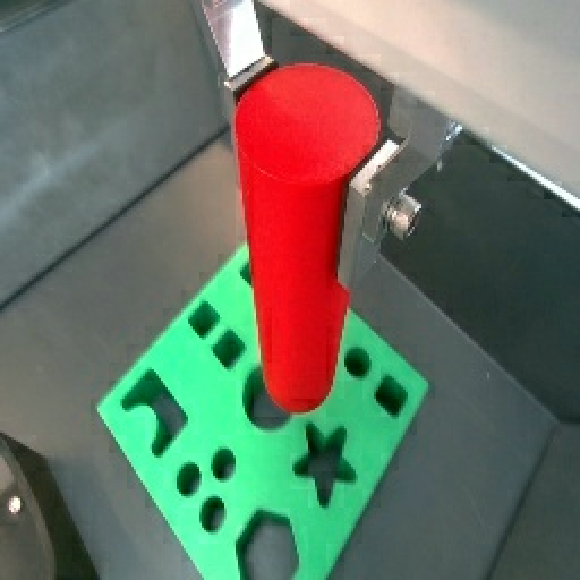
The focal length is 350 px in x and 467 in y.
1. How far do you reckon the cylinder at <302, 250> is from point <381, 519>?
29.1 centimetres
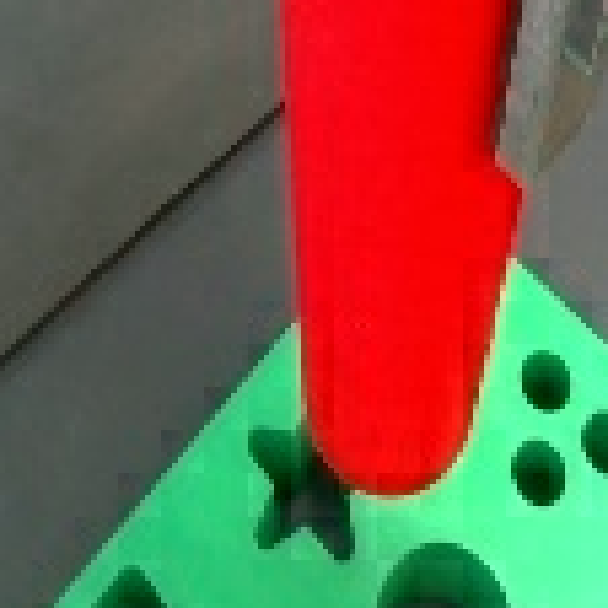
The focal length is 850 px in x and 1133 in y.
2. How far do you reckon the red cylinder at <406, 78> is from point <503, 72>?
1.6 centimetres
